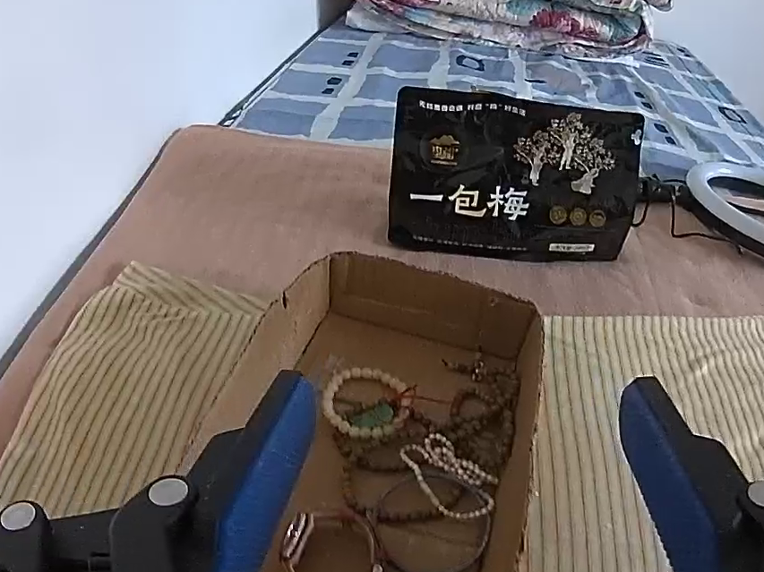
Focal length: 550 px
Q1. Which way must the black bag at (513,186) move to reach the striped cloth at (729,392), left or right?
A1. Right.

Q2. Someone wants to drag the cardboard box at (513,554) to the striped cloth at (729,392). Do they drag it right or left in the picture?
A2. Right.

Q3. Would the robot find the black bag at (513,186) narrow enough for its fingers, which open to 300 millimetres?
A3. Yes.

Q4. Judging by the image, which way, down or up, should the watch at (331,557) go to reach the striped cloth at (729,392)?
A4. Up.

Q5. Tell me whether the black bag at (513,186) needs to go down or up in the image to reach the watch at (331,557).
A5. Down.

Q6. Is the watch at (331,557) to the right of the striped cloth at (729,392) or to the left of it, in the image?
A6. Left.

